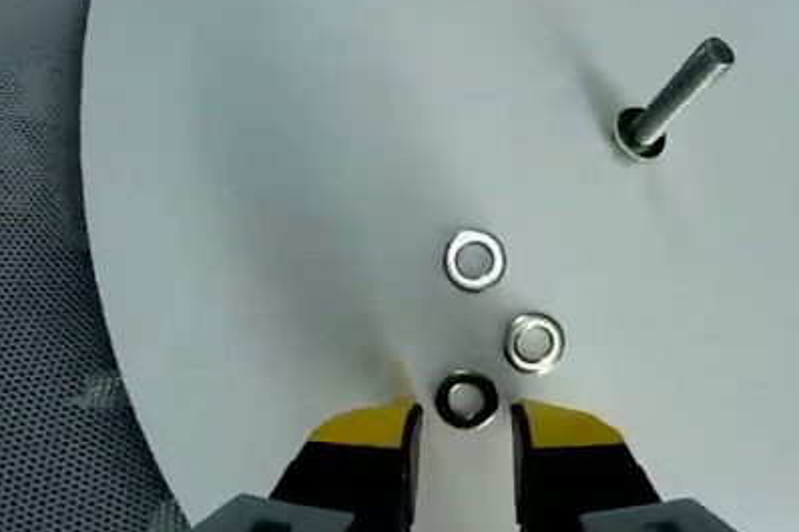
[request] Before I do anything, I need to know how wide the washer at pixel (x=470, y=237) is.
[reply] 1.9 centimeters
